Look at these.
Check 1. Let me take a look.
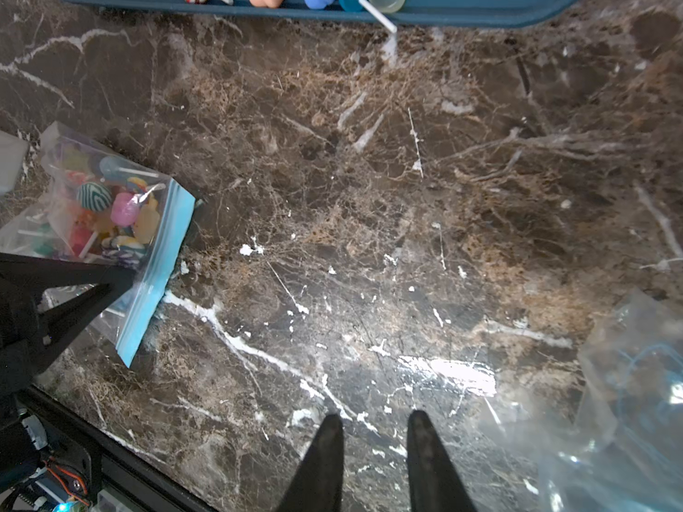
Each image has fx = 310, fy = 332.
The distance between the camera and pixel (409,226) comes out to 6.7 inches.
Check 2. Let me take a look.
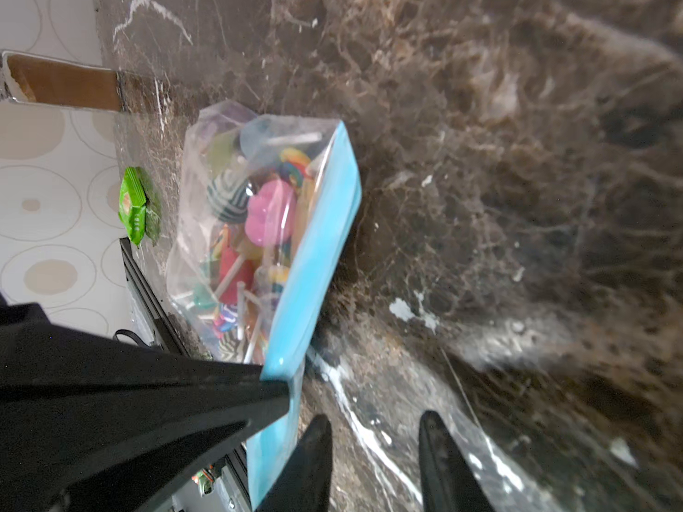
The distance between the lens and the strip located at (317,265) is 3.8 inches.
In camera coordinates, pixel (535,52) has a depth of 2.5 inches.
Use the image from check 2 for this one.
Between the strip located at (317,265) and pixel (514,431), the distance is 2.9 inches.
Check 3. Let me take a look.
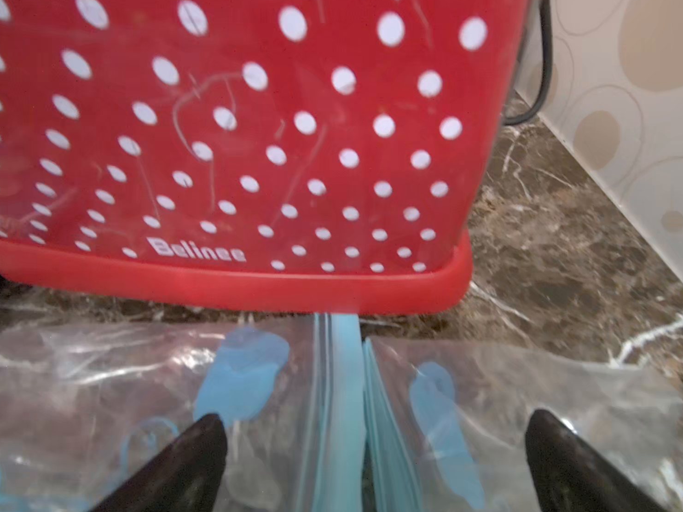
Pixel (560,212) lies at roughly 8.9 inches from the camera.
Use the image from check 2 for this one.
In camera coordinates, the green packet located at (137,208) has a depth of 14.7 inches.
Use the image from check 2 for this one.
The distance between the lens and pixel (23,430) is 3.2 inches.
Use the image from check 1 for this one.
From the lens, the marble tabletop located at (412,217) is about 6.6 inches away.
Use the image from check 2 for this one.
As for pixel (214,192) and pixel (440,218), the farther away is pixel (214,192).
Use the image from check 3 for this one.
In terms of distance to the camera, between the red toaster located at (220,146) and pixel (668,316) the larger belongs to pixel (668,316).
